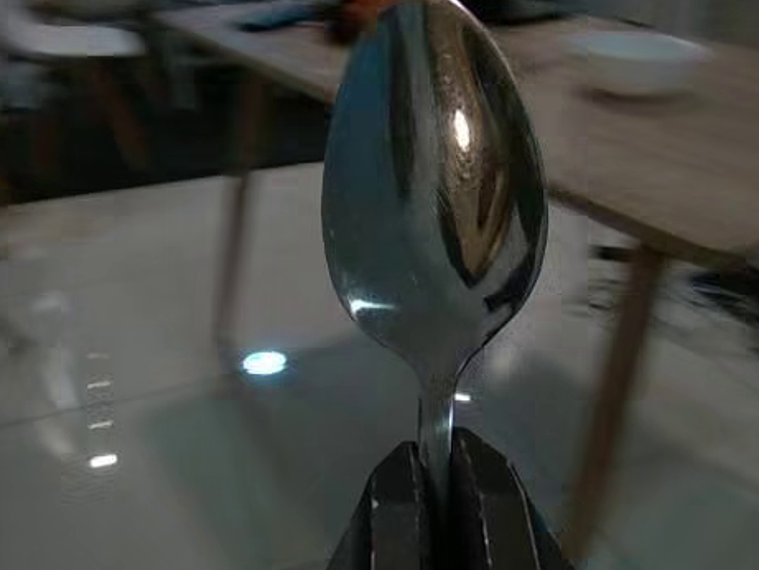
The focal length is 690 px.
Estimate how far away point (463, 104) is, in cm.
10.7
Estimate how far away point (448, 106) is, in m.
0.107
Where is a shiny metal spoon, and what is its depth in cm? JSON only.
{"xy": [433, 185], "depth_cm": 10.8}
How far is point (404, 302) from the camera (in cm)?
11.5
